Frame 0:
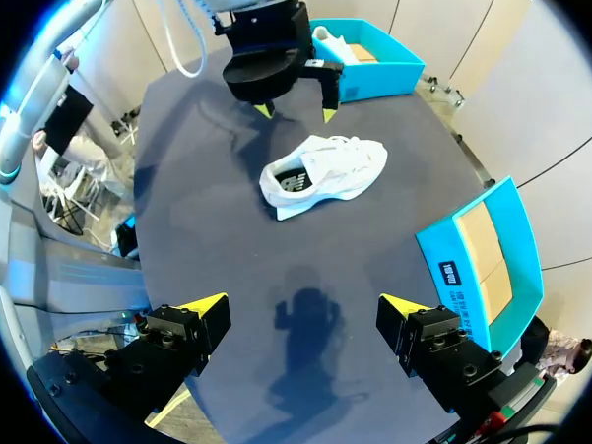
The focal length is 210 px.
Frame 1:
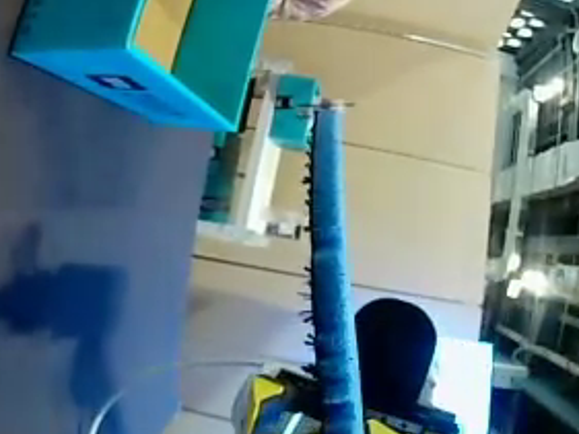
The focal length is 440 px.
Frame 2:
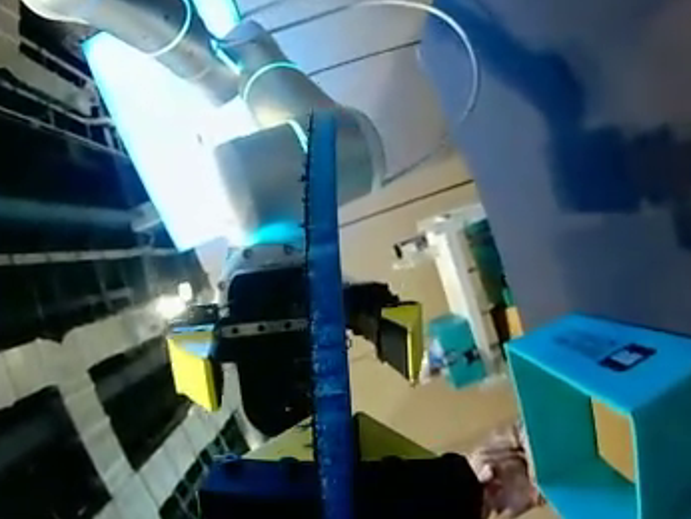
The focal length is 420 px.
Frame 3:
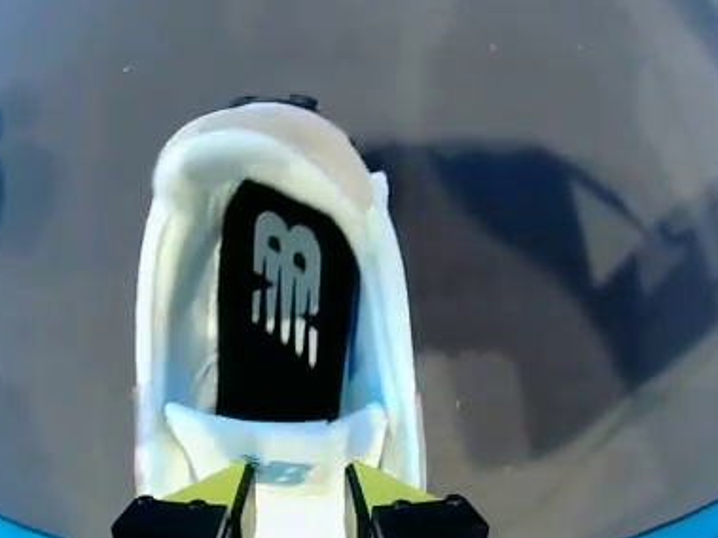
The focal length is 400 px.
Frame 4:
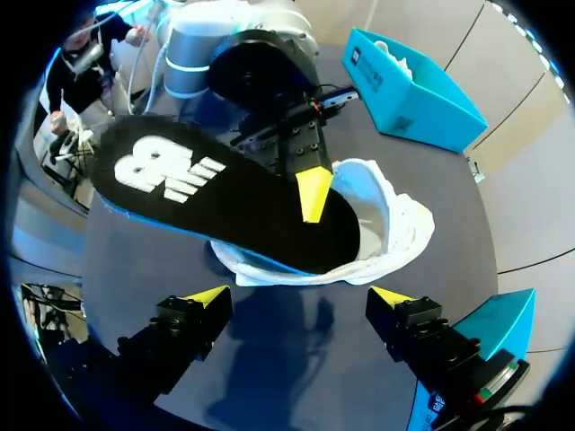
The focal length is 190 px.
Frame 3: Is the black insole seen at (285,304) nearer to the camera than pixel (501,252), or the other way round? Going with the black insole seen at (285,304).
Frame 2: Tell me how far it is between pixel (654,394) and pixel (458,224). About 1540 millimeters.
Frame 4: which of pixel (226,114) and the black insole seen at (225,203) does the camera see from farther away That's pixel (226,114).
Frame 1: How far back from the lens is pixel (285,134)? I'd say 1864 millimeters.
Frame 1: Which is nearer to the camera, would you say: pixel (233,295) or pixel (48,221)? Pixel (48,221), it seems.
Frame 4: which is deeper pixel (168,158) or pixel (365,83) Pixel (365,83) is more distant.
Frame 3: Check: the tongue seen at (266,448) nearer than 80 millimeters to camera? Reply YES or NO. NO
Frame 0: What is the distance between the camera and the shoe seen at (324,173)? Depth: 338 millimeters.
